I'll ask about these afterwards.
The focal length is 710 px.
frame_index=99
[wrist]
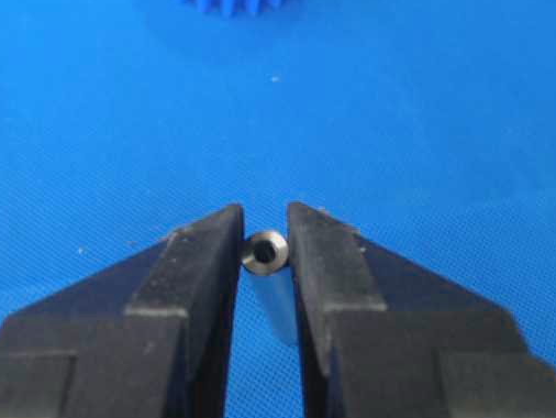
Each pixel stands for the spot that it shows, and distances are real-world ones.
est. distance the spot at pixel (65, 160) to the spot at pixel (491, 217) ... 14.6 cm.
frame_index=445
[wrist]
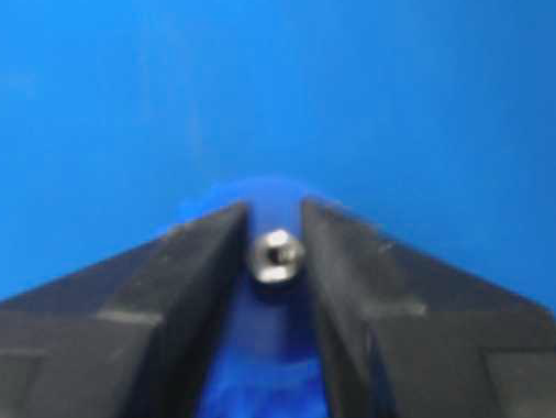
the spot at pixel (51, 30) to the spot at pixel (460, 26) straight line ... 12.4 cm.
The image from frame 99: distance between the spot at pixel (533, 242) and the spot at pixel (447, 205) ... 3.1 cm.
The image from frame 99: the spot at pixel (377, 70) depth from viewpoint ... 27.1 cm.
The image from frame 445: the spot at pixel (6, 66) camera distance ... 20.7 cm.
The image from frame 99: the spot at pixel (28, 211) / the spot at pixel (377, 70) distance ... 13.7 cm.
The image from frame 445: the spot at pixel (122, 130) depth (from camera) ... 20.6 cm.
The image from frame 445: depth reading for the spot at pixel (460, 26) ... 22.0 cm.
